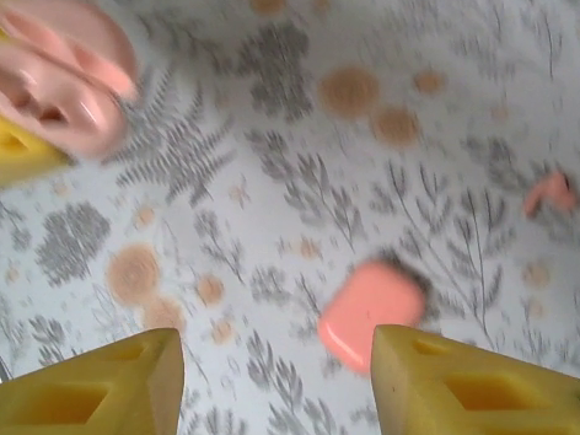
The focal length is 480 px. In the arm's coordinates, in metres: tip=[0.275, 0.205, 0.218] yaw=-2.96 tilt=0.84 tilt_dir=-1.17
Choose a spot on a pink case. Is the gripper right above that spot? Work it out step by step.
Pink case: pixel (379, 295)
Going straight down, the gripper lands at: (356, 351)
Offset right in the picture ≈ 0.014 m
Offset up in the picture ≈ 0.029 m
Picture right, in the arm's axes = (cos(yaw), sin(yaw)) = (cos(-2.96), sin(-2.96)) = (-0.984, -0.181)
Picture up, in the arm's axes = (-sin(yaw), cos(yaw)) = (0.181, -0.984)
Move = offset right * picture right + offset up * picture up = 0.014 * (-0.984, -0.181) + 0.029 * (0.181, -0.984) = (-0.009, -0.031) m
Goal = tip + move = (0.275, 0.205) + (-0.009, -0.031) = (0.266, 0.174) m
Distance to move = sqrt((-0.009)^2 + (-0.031)^2) = 0.032 m
Lined up (within 0.02 m)? 0.032 >= 0.02, so no
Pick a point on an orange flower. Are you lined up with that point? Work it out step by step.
Orange flower: pixel (133, 270)
Going straight down, the gripper lands at: (356, 351)
Offset right in the picture ≈ -0.151 m
Offset up in the picture ≈ 0.055 m
Picture right, in the arm's axes = (cos(yaw), sin(yaw)) = (cos(-2.96), sin(-2.96)) = (-0.984, -0.181)
Picture up, in the arm's axes = (-sin(yaw), cos(yaw)) = (0.181, -0.984)
Move = offset right * picture right + offset up * picture up = -0.151 * (-0.984, -0.181) + 0.055 * (0.181, -0.984) = (0.159, -0.027) m
Goal = tip + move = (0.275, 0.205) + (0.159, -0.027) = (0.434, 0.178) m
Distance to move = sqrt(0.159^2 + (-0.027)^2) = 0.161 m
Lined up (within 0.02 m)? 0.161 >= 0.02, so no
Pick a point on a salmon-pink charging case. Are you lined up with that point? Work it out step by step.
Salmon-pink charging case: pixel (53, 79)
Going straight down, the gripper lands at: (356, 351)
Offset right in the picture ≈ -0.070 m
Offset up in the picture ≈ 0.078 m
Picture right, in the arm's axes = (cos(yaw), sin(yaw)) = (cos(-2.96), sin(-2.96)) = (-0.984, -0.181)
Picture up, in the arm's axes = (-sin(yaw), cos(yaw)) = (0.181, -0.984)
Move = offset right * picture right + offset up * picture up = -0.070 * (-0.984, -0.181) + 0.078 * (0.181, -0.984) = (0.083, -0.064) m
Goal = tip + move = (0.275, 0.205) + (0.083, -0.064) = (0.358, 0.141) m
Distance to move = sqrt(0.083^2 + (-0.064)^2) = 0.105 m
Lined up (within 0.02 m)? 0.105 >= 0.02, so no
